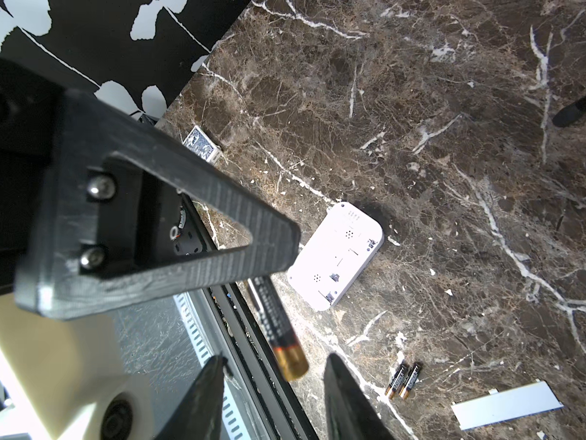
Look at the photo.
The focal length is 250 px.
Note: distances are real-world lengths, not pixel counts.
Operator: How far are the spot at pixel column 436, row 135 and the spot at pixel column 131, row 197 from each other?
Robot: 395mm
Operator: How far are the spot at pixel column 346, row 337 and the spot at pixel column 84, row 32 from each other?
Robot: 700mm
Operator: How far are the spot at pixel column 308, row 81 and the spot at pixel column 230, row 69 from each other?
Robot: 193mm
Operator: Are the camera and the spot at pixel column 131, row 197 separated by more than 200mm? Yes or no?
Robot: No
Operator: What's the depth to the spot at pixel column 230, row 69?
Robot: 532mm
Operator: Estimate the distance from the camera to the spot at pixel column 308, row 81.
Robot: 457mm
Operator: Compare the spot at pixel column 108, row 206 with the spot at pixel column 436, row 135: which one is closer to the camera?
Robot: The spot at pixel column 108, row 206
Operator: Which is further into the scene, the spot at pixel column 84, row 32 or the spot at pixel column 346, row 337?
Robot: The spot at pixel column 84, row 32
